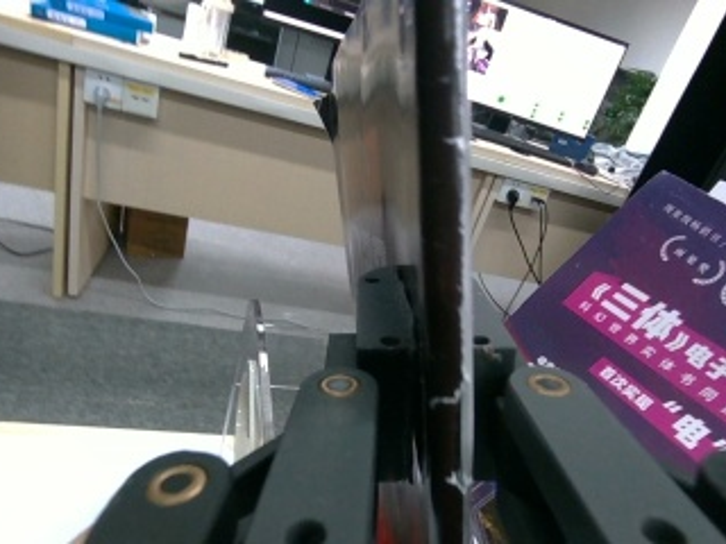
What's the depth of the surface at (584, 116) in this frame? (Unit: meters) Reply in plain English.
Measured from the camera, the surface at (584, 116) is 1.784 meters away.
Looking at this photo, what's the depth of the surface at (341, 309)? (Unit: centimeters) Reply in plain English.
In camera coordinates, the surface at (341, 309) has a depth of 189.9 centimeters.
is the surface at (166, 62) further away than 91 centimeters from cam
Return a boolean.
true
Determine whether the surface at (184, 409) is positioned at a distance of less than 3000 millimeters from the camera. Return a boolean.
true
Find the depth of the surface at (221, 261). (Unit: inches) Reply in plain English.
Measured from the camera, the surface at (221, 261) is 77.0 inches away.
